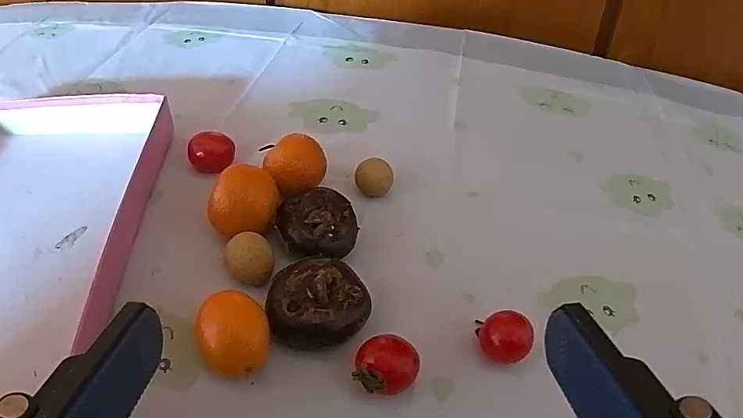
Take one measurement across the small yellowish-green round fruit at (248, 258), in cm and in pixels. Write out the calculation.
Real size ≈ 2.6 cm
Edge pixels: (224, 258), (273, 258)
Size in pixels = 273 - 224 = 49 px
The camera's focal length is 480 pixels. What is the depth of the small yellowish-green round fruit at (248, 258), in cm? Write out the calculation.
Depth = focal length * real size / size in pixels = 480 * 2.6 / 49 = 25.5 cm
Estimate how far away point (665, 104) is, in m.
0.41
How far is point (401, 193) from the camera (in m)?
0.30
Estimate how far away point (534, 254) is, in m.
0.27
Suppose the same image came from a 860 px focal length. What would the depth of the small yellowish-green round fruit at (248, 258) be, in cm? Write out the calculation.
Depth = focal length * real size / size in pixels = 860 * 2.6 / 49 = 45.6 cm
